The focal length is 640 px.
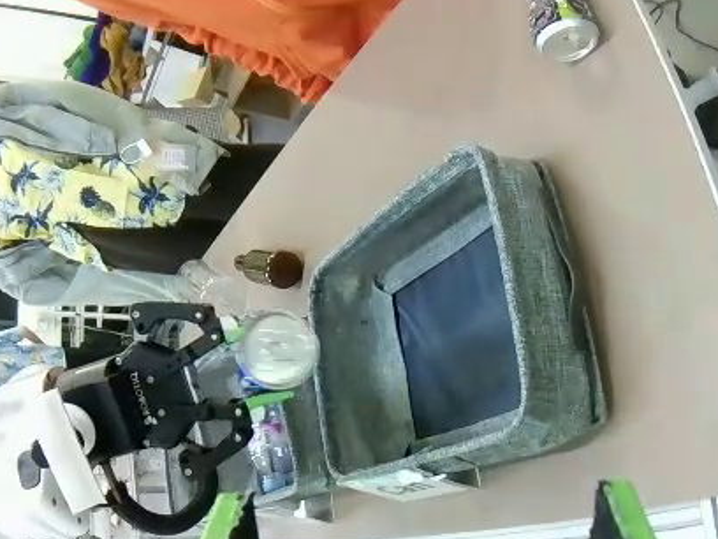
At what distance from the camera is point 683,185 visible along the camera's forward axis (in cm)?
38.7

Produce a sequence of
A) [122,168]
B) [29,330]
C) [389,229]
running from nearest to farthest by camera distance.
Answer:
[389,229] < [122,168] < [29,330]

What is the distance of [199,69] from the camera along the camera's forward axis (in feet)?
11.820

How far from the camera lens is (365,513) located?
694mm

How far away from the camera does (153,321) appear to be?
1.449ft

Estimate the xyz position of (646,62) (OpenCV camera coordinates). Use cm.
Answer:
(20.9, -15.7, 41.8)

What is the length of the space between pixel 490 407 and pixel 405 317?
6.03 inches

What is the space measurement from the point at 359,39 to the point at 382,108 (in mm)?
163

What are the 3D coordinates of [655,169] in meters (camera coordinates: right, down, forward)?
(0.206, -0.073, 0.408)

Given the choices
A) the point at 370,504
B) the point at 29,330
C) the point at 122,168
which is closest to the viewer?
the point at 370,504

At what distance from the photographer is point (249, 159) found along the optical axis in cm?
147.5

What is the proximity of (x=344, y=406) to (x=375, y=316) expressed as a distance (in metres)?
0.106

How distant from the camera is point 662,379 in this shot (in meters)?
0.388

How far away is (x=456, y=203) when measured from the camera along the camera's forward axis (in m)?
0.551

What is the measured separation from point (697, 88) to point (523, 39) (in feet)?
0.772

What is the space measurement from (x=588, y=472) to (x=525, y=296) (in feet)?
0.485

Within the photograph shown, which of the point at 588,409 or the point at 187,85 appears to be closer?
the point at 588,409

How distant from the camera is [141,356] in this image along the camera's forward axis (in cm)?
43.2

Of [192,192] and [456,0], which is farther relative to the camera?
[192,192]

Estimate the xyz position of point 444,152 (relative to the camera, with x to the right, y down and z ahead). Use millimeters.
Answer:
(84, -118, 626)

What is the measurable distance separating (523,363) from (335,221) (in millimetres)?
456

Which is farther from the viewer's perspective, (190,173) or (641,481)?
(190,173)

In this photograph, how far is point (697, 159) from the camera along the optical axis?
0.379 meters
